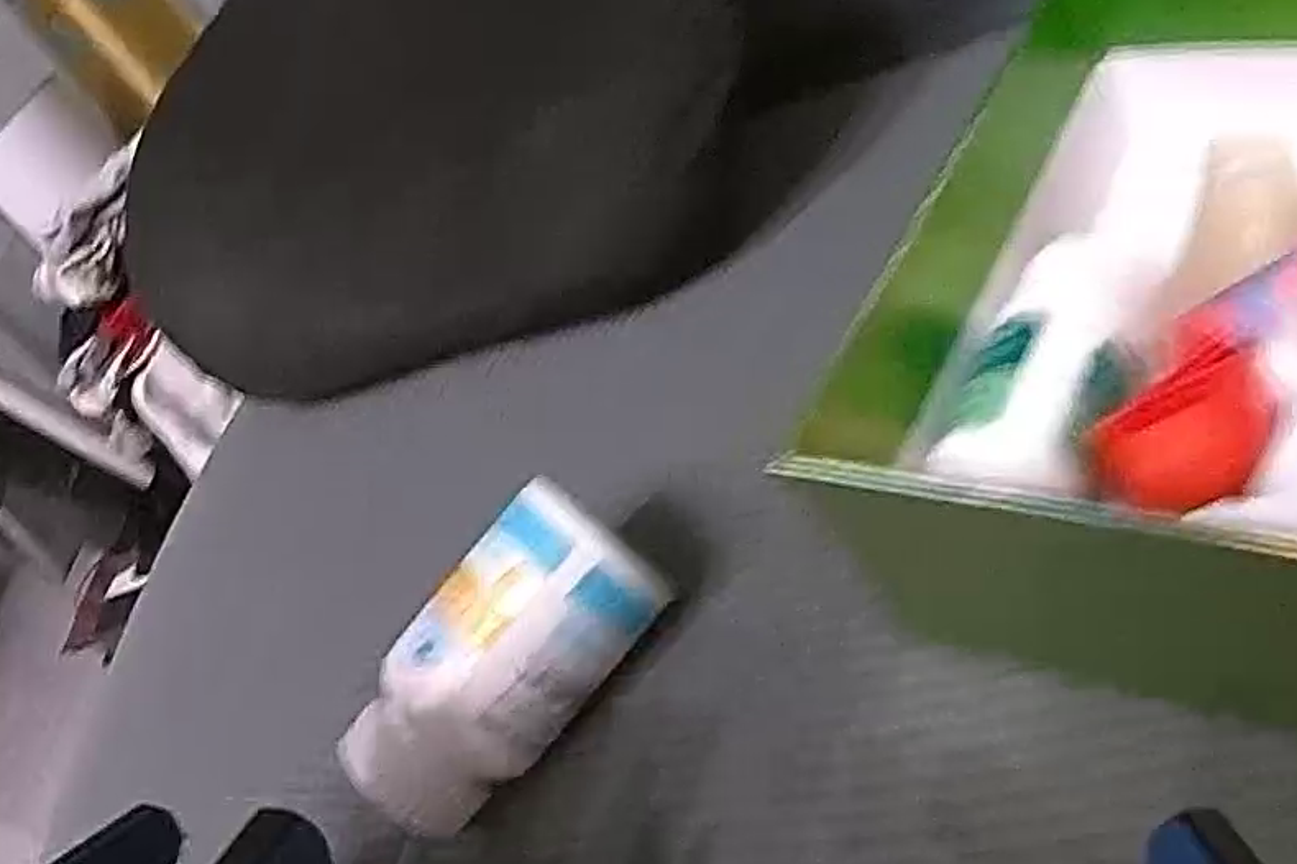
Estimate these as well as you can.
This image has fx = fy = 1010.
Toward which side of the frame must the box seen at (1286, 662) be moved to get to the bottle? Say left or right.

left

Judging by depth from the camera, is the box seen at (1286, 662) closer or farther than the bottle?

closer

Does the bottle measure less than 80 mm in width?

yes

